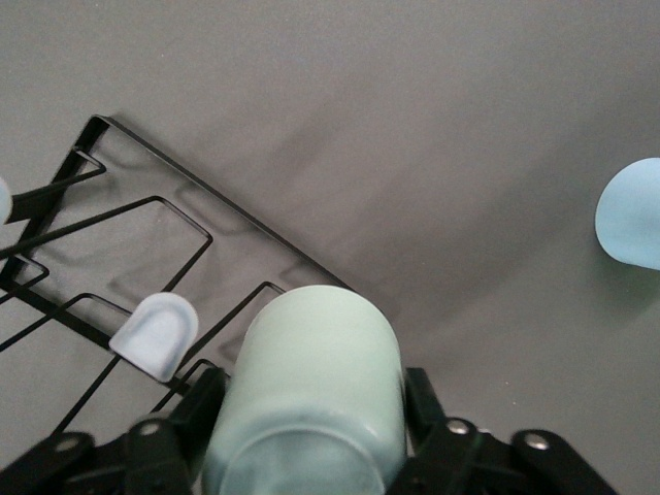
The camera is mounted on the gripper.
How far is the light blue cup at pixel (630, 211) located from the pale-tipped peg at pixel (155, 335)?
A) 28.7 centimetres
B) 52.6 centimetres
A
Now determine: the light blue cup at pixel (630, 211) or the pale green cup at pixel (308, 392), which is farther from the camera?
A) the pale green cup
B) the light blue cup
B
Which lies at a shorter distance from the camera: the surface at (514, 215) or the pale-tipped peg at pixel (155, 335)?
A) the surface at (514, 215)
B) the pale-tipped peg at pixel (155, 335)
B
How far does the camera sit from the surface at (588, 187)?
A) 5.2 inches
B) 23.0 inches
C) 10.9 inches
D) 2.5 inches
C
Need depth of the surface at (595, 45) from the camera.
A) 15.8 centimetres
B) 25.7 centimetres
B
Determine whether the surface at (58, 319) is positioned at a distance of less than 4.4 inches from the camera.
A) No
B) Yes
A
